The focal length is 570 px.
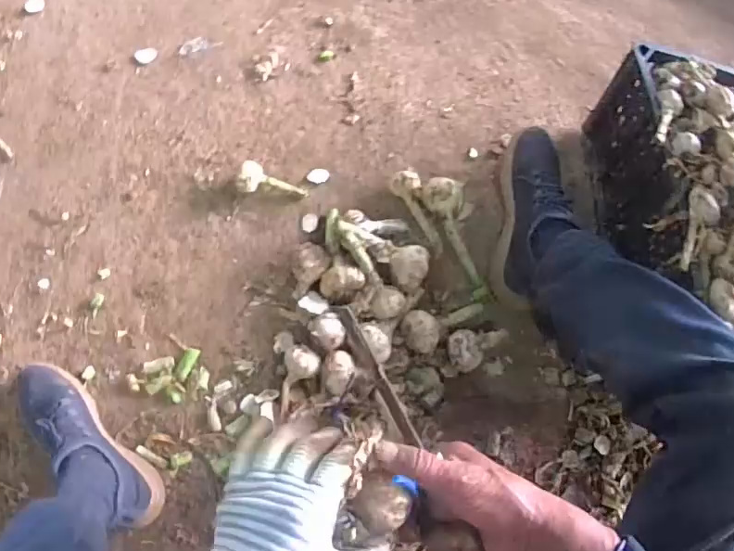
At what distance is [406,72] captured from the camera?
0.939 metres

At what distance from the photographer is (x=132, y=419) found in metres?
0.706

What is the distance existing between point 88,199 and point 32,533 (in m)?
0.561

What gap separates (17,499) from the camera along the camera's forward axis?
64.6cm

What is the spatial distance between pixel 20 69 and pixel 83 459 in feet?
2.504

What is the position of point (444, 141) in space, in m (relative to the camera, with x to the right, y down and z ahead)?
(0.128, -0.210, 0.885)

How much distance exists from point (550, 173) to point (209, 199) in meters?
0.514

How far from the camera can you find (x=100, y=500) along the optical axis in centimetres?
54.8

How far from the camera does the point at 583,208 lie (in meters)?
0.908

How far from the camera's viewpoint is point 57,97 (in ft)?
2.856

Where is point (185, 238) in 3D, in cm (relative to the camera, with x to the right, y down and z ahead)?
(-26.2, -5.6, 80.2)

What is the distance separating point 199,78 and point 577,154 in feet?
2.126

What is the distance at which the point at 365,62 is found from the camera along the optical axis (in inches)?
36.77

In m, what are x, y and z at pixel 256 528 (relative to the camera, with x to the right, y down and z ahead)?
(-0.061, 0.151, 0.312)

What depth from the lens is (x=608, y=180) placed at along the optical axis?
84.4 centimetres

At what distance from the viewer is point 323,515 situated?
321mm
